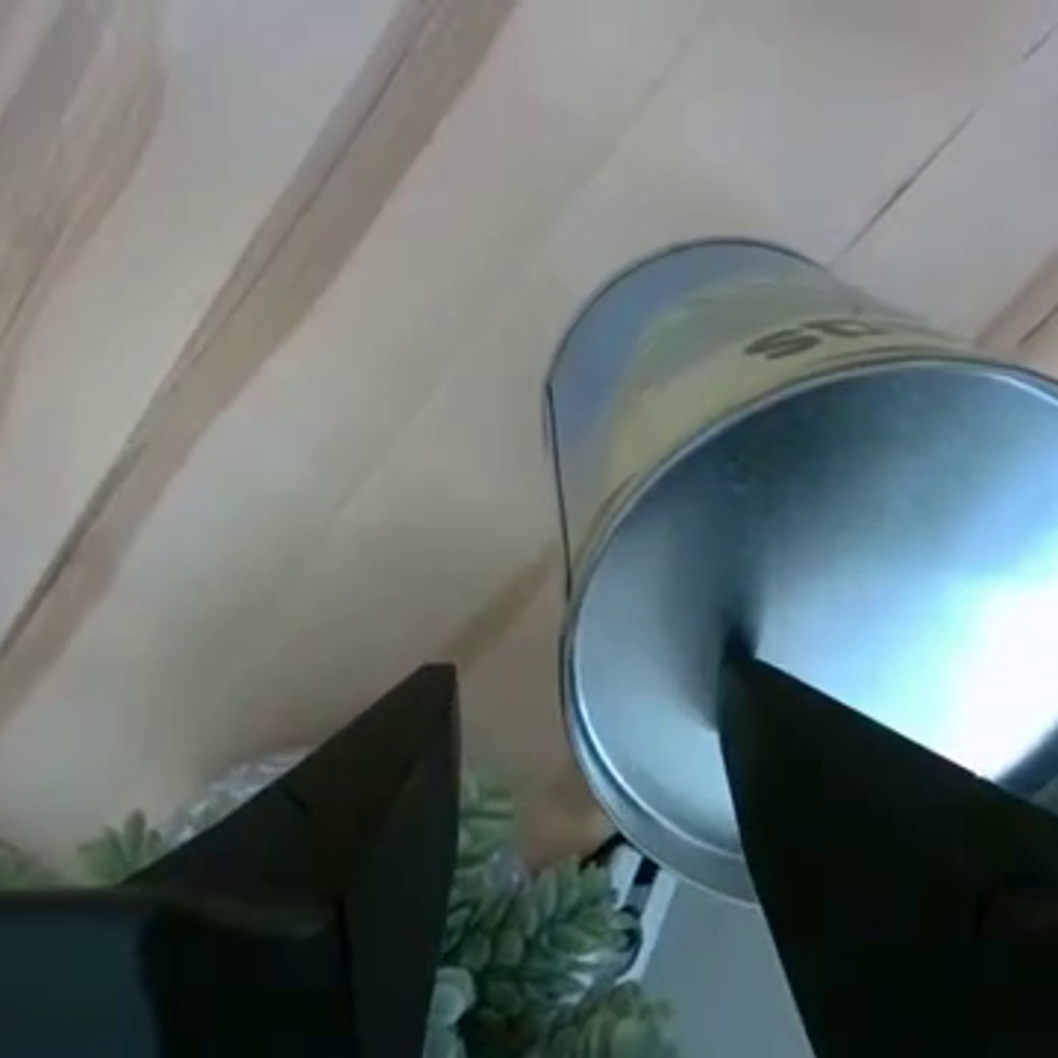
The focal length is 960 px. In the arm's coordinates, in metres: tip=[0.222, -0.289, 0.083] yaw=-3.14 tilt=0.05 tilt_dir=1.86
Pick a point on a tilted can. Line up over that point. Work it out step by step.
Tilted can: pixel (844, 559)
Where the gripper would land: (591, 704)
Error right in the image ≈ 0.026 m
Error up in the image ≈ 0.018 m
Image right, in the arm's axes = (cos(yaw), sin(yaw)) = (cos(-3.14), sin(-3.14)) = (-1.000, -0.002)
Image up, in the arm's axes = (-sin(yaw), cos(yaw)) = (0.002, -1.000)
Move = error right × image right + error up × image up = 0.026 × (-1.000, -0.002) + 0.018 × (0.002, -1.000) = (-0.026, -0.018) m
New position = tip + move = (0.222, -0.289) + (-0.026, -0.018) = (0.196, -0.307) m
Distance to move = √((-0.026)² + (-0.018)²) = 0.032 m
Lined up already (within 0.02 m)? 0.032 ≥ 0.02, so no
